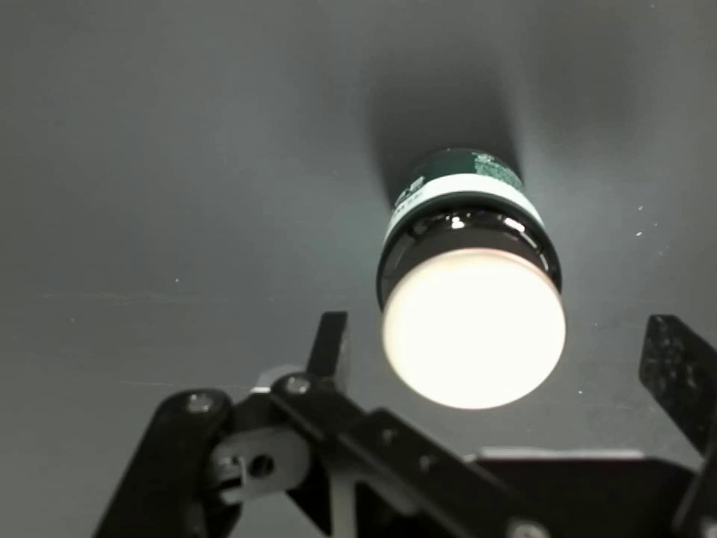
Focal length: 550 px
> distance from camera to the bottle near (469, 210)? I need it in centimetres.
18.0 centimetres
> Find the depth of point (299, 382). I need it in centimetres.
11.5 centimetres
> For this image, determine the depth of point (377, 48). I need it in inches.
9.5 inches
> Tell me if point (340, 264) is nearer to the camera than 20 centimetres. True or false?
false
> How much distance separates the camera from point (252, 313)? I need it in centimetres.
30.9 centimetres
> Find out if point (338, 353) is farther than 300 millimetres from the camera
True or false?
false
